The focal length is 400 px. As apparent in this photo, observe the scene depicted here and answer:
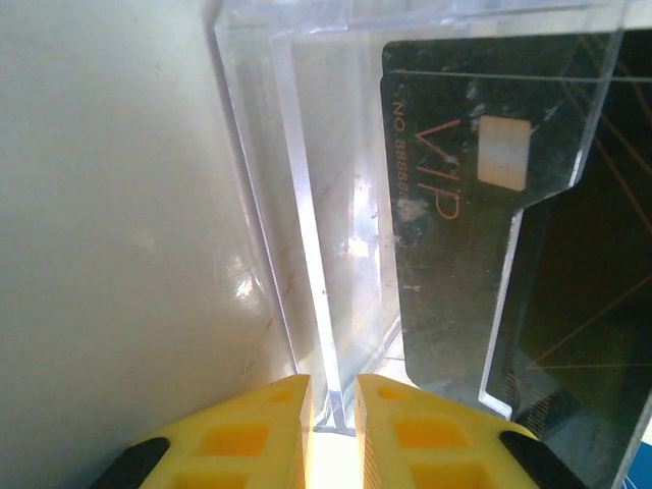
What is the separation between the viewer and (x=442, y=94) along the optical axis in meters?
0.067

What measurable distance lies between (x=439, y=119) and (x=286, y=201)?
0.031 metres

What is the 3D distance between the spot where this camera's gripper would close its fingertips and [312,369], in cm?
0.9

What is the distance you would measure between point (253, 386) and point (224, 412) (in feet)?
0.045

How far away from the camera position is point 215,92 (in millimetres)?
57

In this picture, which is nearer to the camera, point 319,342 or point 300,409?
point 300,409

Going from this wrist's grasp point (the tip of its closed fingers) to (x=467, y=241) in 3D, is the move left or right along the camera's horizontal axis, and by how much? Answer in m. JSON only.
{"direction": "right", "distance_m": 0.026}

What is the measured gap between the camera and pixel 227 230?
6.7 cm

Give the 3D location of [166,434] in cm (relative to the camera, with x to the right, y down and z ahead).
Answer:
(-2.6, 3.1, 6.4)

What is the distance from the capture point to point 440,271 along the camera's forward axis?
86 mm

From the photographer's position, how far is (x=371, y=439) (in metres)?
0.062

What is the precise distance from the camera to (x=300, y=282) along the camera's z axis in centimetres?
8.5

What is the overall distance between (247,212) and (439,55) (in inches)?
1.63

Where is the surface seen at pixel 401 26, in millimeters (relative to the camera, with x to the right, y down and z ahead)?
(13, -36, 67)

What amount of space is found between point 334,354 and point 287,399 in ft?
0.089

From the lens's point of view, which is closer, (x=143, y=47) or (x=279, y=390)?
(x=143, y=47)

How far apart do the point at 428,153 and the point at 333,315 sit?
44 mm

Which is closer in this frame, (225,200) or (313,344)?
(225,200)

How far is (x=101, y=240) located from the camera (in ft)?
0.163

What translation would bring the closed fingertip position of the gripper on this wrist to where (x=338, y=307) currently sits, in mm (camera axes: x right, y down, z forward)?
(1, -20, 2)

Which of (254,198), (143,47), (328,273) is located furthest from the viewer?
(328,273)

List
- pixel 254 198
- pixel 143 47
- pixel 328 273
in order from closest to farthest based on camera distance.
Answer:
1. pixel 143 47
2. pixel 254 198
3. pixel 328 273

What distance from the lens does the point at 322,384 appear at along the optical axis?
10.6 centimetres

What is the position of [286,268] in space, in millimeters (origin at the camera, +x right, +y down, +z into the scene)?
(-8, 5, 81)

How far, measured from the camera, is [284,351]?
91mm

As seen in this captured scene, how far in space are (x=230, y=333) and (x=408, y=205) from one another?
4.3cm
